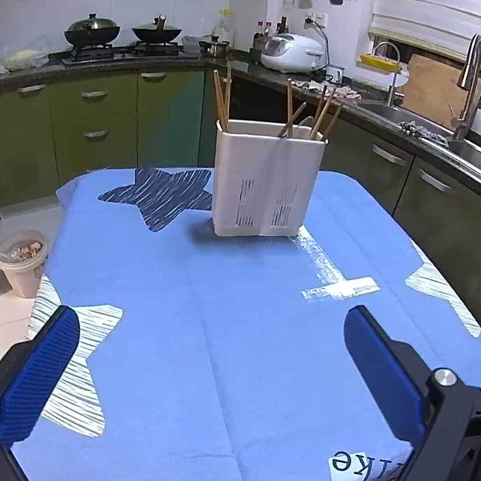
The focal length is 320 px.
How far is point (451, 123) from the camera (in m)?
0.930
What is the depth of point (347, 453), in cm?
21.7
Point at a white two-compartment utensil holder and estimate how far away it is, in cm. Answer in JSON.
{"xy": [266, 181], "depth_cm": 42.5}
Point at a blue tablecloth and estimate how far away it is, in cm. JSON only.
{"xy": [241, 348], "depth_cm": 31.7}
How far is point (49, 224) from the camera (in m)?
1.616
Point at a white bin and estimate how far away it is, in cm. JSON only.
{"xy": [22, 259], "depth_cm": 114.8}
